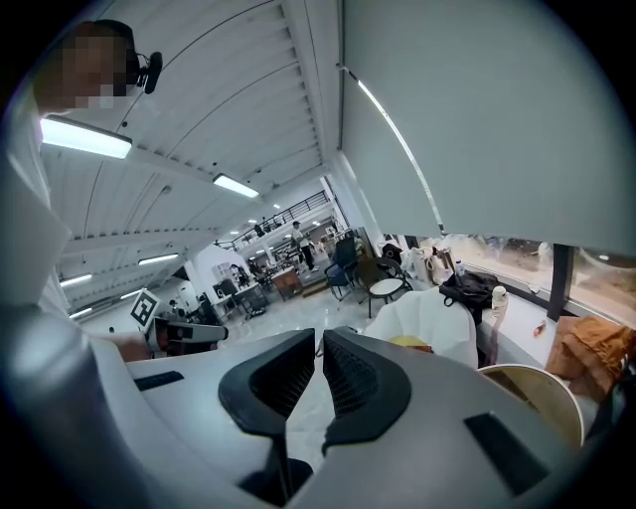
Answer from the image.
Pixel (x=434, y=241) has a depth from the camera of 5.3 ft.
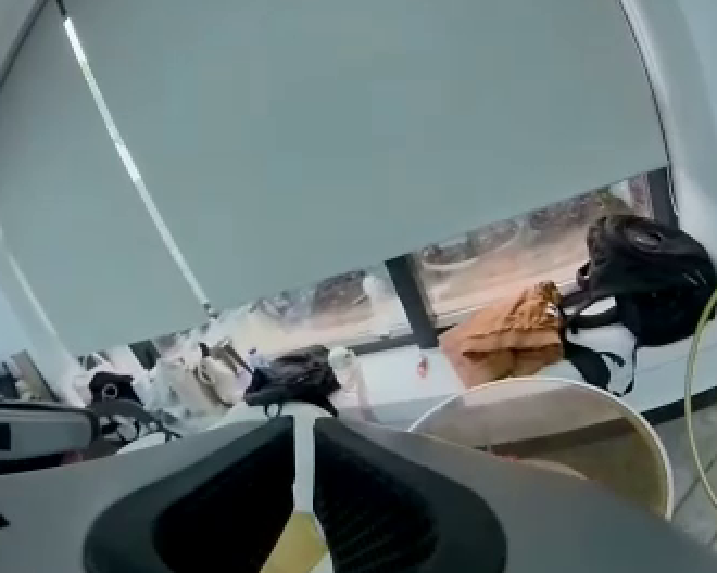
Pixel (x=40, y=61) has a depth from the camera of 3.0 ft.
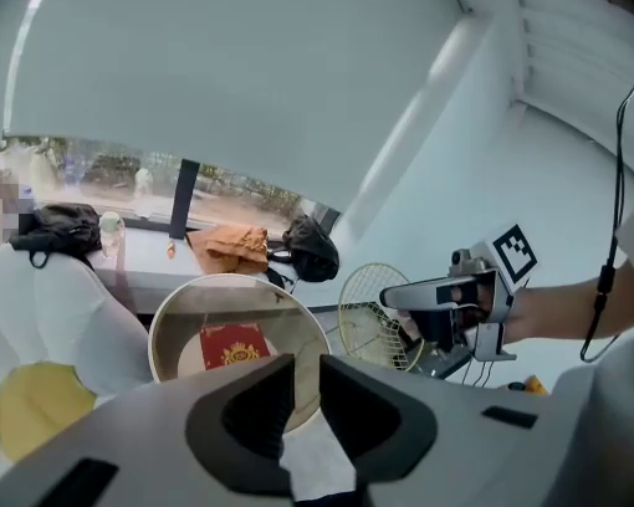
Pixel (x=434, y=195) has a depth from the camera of 4.1 ft.
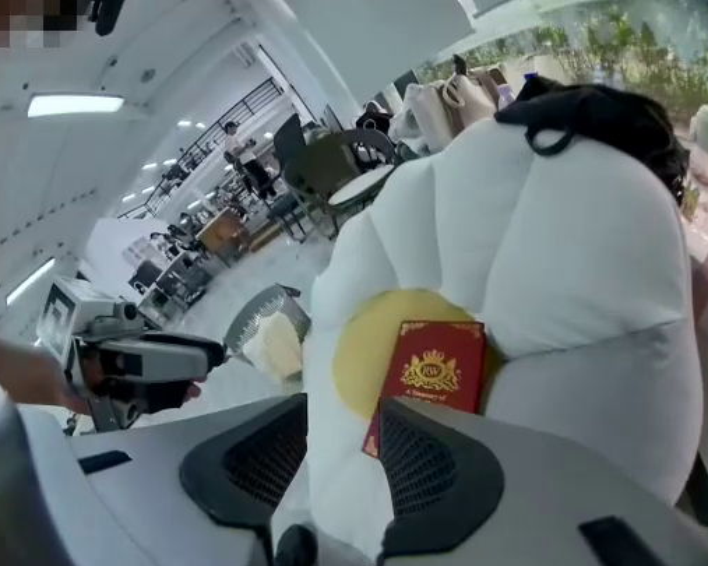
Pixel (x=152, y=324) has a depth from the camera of 10.7 ft.
